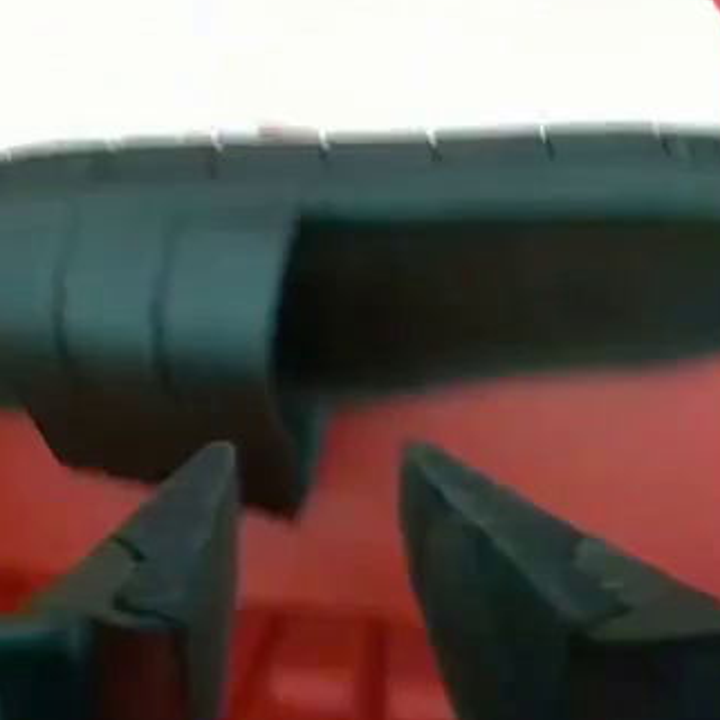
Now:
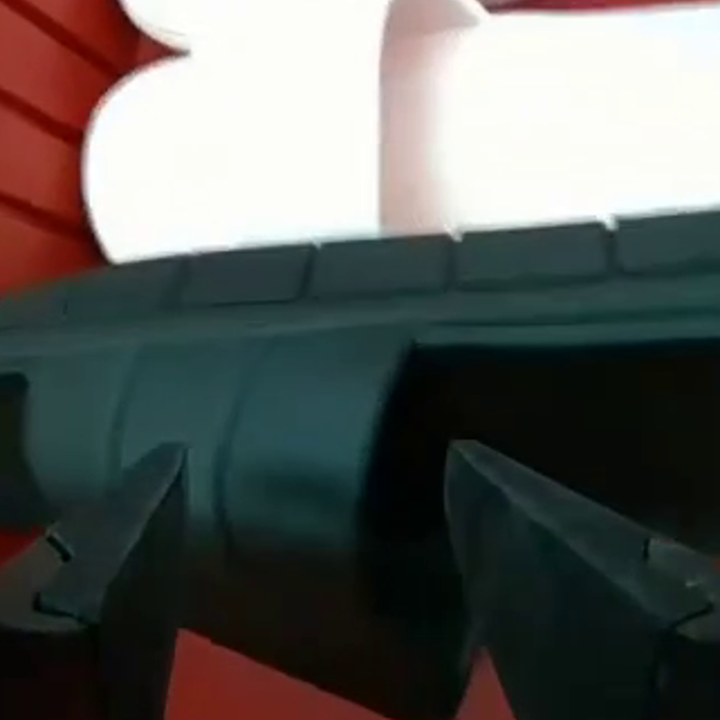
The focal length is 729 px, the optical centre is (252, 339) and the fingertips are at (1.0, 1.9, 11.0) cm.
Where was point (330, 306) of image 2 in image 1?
[233, 182]
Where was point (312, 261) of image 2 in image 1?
[215, 157]
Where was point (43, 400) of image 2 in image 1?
out of view
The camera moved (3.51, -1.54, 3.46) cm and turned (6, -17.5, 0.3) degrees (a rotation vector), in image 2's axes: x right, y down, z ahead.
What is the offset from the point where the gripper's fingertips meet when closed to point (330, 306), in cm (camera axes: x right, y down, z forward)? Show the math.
In image 1: (233, 182)
Lens distortion: small
With the camera's turn undone = (233, 182) rotated by (-6, 17.5, -0.3) degrees = (459, 256)
Shift in x = 459 - 330 = 129 px
Pixels from centre = 459 - 252 = 207 px
Depth = (focal length * move right - pixels from centre * move ahead) / shift = (729 * 3.51 - 207 * 3.46) / 129 = (2558.79 - 716.22) / 129 = 1842.57 / 129 = 14.3 cm
Right of the camera = (x - centre x) * depth / focal length = (330 - 252) * 14.3 / 729 = 1.5 cm
Down from the camera = (y - centre y) * depth / focal length = (306 - 339) * 14.3 / 729 = -0.6 cm
Offset = (right, down, depth) - fingertips = (1.5, -0.6, 14.3) - (1.0, 1.9, 11.0) = (0.5, -2.5, 3.3) cm
Between the fingers? no
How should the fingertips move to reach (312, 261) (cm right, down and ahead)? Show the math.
In image 1: (215, 157)
Lens distortion: small
With the camera's turn undone = (215, 157) rotated by (-6, 17.5, -0.3) degrees = (440, 232)
Shift in x = 440 - 312 = 128 px
Pixels from centre = 440 - 252 = 188 px
Depth = (focal length * move right - pixels from centre * move ahead) / shift = (729 * 3.51 - 188 * 3.46) / 128 = (2558.79 - 650.48) / 128 = 1908.31 / 128 = 14.9 cm
Right of the camera = (x - centre x) * depth / focal length = (312 - 252) * 14.9 / 729 = 1.2 cm
Down from the camera = (y - centre y) * depth / focal length = (261 - 339) * 14.9 / 729 = -1.6 cm
Offset = (right, down, depth) - fingertips = (1.2, -1.6, 14.9) - (1.0, 1.9, 11.0) = (0.2, -3.5, 3.9) cm
Between the fingers? no
